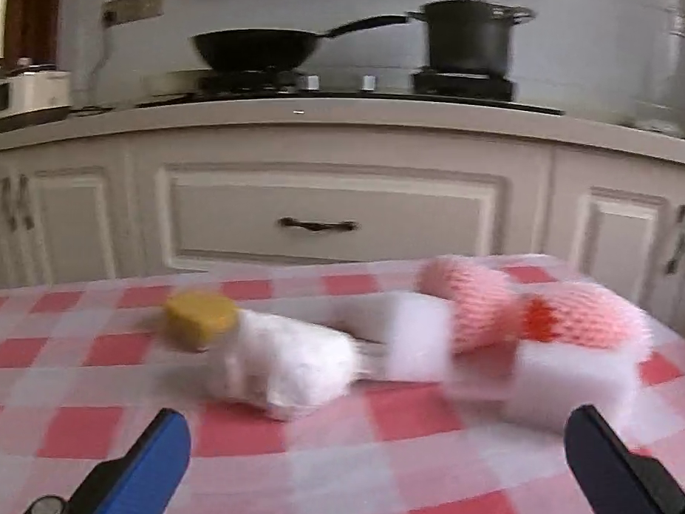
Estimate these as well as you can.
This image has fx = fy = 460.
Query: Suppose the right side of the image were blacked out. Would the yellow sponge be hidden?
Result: no
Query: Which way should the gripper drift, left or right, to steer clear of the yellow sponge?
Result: right
